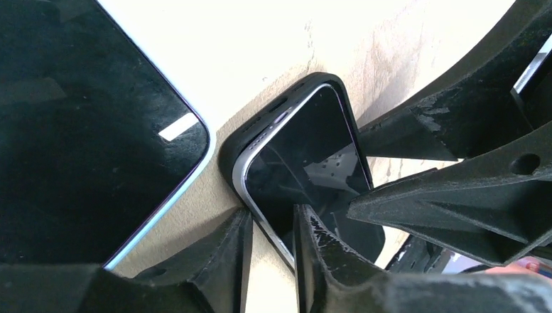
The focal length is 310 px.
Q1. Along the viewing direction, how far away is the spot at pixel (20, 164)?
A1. approximately 8.3 centimeters

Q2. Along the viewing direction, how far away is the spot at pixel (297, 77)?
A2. approximately 15.3 centimeters

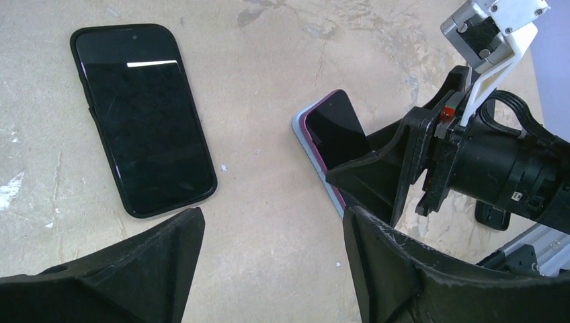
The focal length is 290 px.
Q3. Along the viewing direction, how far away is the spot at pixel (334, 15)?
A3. approximately 33.6 centimeters

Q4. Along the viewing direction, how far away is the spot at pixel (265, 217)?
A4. approximately 28.3 centimeters

